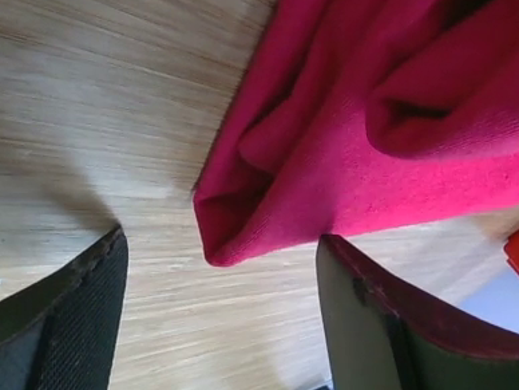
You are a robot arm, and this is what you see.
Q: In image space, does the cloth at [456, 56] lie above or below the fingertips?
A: The cloth at [456, 56] appears above the fingertips in the picture.
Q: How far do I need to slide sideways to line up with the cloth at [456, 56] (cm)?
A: It's 4.0cm to the right.
